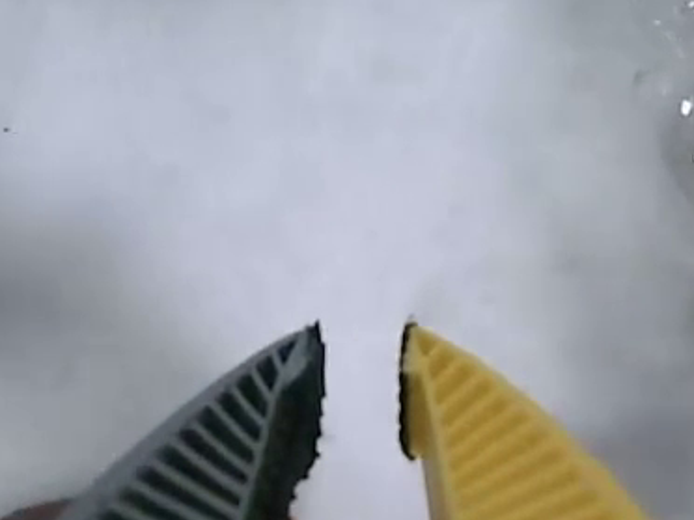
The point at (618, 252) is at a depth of 0.191 metres.
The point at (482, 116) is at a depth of 0.178 metres.
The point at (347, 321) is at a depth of 0.200 metres.
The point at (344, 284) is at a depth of 0.195 metres.
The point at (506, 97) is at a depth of 0.176 metres.
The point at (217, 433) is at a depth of 0.108 metres.
